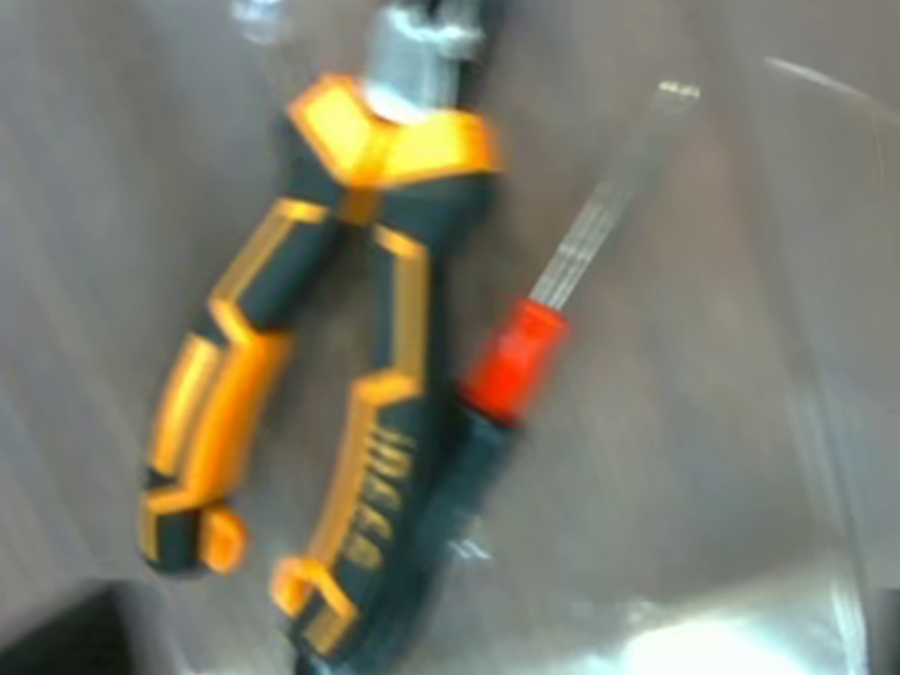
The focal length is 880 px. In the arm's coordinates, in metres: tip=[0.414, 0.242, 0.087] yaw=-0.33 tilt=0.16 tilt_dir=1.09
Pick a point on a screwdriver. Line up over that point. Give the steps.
Screwdriver: at (510, 372)
Spot straight below the gripper: (509, 356)
Error right in the picture ≈ 0.000 m
Error up in the picture ≈ -0.003 m
Picture right, in the arm's axes = (cos(yaw), sin(yaw)) = (cos(-0.33), sin(-0.33)) = (0.946, -0.324)
Picture up, in the arm's axes = (-sin(yaw), cos(yaw)) = (0.324, 0.946)
Move = error right × picture right + error up × picture up = 0.000 × (0.946, -0.324) + (-0.003) × (0.324, 0.946) = (-0.001, -0.003) m
Goal = tip + move = (0.414, 0.242) + (-0.001, -0.003) = (0.413, 0.239) m
Length of the move = √((-0.001)² + (-0.003)²) = 0.003 m
Lined up before the move (within 0.02 m)? 0.003 < 0.02, so yes
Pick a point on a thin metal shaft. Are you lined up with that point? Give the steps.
Thin metal shaft: at (630, 172)
Spot straight below the gripper: (509, 356)
Error right in the picture ≈ 0.024 m
Error up in the picture ≈ 0.039 m
Picture right, in the arm's axes = (cos(yaw), sin(yaw)) = (cos(-0.33), sin(-0.33)) = (0.946, -0.324)
Picture up, in the arm's axes = (-sin(yaw), cos(yaw)) = (0.324, 0.946)
Move = error right × picture right + error up × picture up = 0.024 × (0.946, -0.324) + 0.039 × (0.324, 0.946) = (0.035, 0.029) m
Goal = tip + move = (0.414, 0.242) + (0.035, 0.029) = (0.449, 0.271) m
Length of the move = √(0.035² + 0.029²) = 0.045 m
Lined up (within 0.02 m)? 0.045 ≥ 0.02, so no
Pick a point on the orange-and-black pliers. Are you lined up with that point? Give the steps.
Orange-and-black pliers: at (391, 150)
Spot straight below the gripper: (509, 356)
Error right in the picture ≈ -0.022 m
Error up in the picture ≈ 0.044 m
Picture right, in the arm's axes = (cos(yaw), sin(yaw)) = (cos(-0.33), sin(-0.33)) = (0.946, -0.324)
Picture up, in the arm's axes = (-sin(yaw), cos(yaw)) = (0.324, 0.946)
Move = error right × picture right + error up × picture up = -0.022 × (0.946, -0.324) + 0.044 × (0.324, 0.946) = (-0.007, 0.049) m
Goal = tip + move = (0.414, 0.242) + (-0.007, 0.049) = (0.407, 0.291) m
Length of the move = √((-0.007)² + 0.049²) = 0.049 m
Lined up (within 0.02 m)? 0.049 ≥ 0.02, so no
